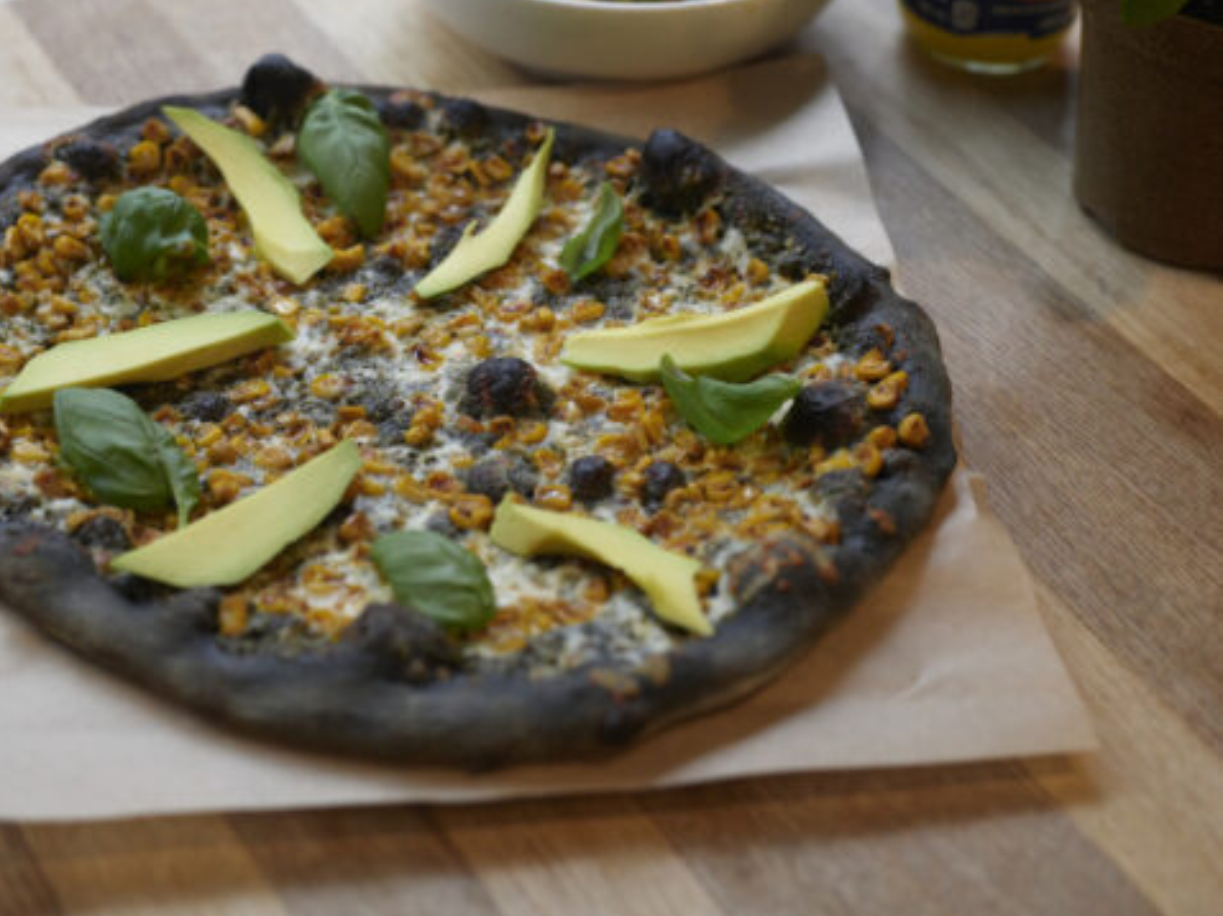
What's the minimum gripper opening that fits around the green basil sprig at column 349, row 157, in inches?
1.0
